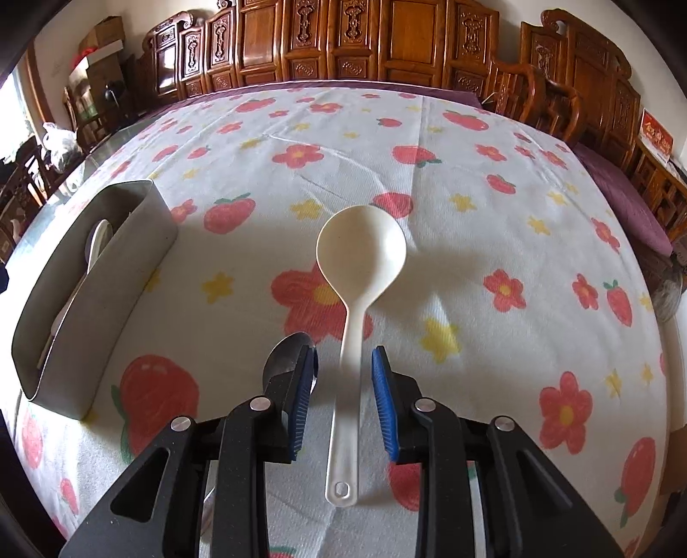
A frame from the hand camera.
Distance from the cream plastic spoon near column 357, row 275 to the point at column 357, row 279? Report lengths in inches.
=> 0.1 inches
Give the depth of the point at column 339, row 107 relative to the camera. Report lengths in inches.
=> 13.6 inches
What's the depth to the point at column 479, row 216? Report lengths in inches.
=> 7.8 inches
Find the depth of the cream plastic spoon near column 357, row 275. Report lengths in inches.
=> 6.2 inches
